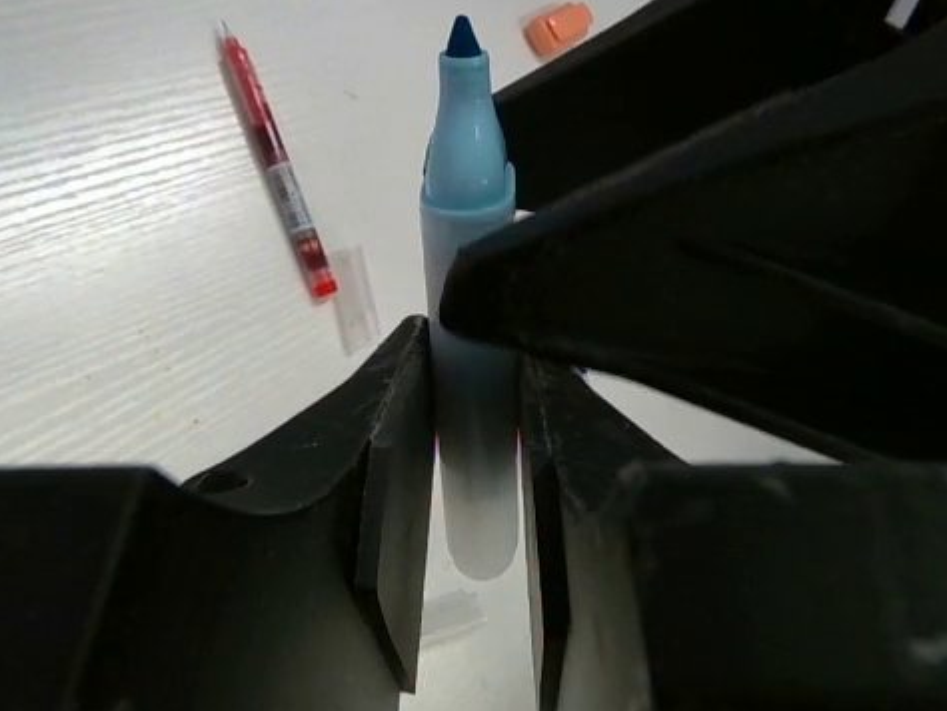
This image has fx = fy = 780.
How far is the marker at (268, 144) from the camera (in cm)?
33.2
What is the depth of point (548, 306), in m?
0.109
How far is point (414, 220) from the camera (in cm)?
36.7
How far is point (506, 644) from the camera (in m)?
0.062
